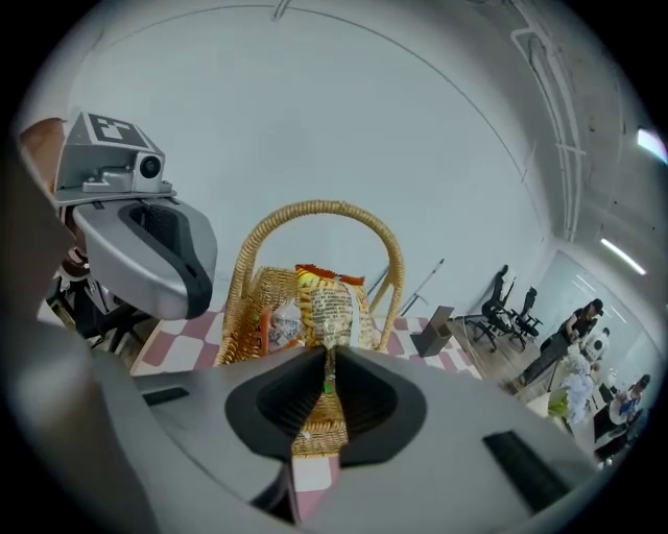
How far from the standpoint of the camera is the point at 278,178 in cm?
73.4

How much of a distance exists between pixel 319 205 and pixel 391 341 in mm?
482

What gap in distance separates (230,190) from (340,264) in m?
0.81

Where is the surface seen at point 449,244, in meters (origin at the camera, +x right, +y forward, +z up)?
(1.008, 1.144, 0.184)

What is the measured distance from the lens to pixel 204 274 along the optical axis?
61mm

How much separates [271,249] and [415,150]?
1064 millimetres

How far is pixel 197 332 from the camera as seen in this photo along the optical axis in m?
0.28

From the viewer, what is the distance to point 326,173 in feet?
2.49

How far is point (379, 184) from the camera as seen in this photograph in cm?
82.4

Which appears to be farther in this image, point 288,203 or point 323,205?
point 288,203

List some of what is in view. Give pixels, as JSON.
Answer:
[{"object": "basket", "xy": [241, 328]}, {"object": "counter", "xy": [176, 339]}, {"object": "snack packet", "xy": [332, 308]}]

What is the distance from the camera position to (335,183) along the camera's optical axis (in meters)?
0.79

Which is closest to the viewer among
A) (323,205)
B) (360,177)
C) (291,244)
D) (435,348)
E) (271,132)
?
(323,205)

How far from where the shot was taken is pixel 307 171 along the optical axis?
73.8 cm

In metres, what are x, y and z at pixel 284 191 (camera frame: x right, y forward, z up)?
(-0.246, 0.773, 0.399)

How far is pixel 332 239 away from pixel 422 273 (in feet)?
2.85

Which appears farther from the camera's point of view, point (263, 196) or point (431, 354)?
point (263, 196)

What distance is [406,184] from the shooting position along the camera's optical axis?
0.84 meters
